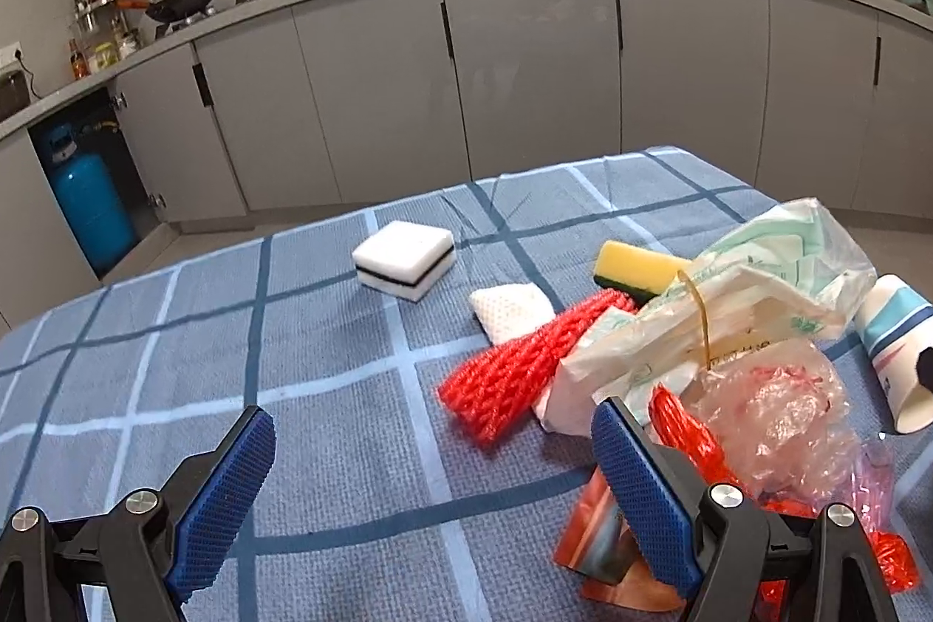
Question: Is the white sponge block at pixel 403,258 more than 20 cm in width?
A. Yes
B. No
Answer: B.

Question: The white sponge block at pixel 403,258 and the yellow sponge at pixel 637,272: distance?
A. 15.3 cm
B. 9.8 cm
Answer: A.

